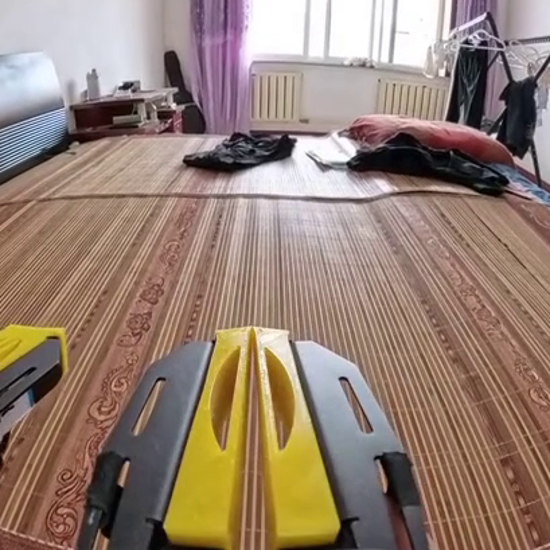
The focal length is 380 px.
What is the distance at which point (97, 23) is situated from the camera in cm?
283.1

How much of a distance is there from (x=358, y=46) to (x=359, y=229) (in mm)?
5003

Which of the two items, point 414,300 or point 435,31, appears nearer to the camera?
point 414,300

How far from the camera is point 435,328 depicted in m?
0.781

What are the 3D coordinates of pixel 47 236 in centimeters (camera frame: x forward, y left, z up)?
(110.9, 74.6, 13.2)

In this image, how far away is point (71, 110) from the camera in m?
2.641

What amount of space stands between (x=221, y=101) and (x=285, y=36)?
1.342m

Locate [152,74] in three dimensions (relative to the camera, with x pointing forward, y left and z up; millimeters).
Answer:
(4352, 1555, 2594)

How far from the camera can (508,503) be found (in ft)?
1.434

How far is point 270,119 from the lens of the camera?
5325 millimetres

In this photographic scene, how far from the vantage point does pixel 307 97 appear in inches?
204.24

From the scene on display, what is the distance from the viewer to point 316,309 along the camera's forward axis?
2.756ft

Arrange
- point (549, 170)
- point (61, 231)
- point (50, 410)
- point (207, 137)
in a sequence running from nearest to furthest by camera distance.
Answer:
point (50, 410), point (61, 231), point (207, 137), point (549, 170)

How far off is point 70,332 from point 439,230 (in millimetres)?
1083

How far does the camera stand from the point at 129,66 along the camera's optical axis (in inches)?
143.51

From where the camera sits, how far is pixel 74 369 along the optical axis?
0.639 meters

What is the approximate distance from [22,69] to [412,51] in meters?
5.184

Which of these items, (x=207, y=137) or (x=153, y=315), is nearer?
(x=153, y=315)

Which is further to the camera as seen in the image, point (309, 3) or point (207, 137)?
point (309, 3)

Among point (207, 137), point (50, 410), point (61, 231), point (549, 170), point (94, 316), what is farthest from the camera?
point (549, 170)

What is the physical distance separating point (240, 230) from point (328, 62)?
4.872 meters

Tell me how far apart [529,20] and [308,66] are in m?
3.213

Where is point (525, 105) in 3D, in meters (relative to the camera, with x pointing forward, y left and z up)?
(2.839, -2.289, 1.542)
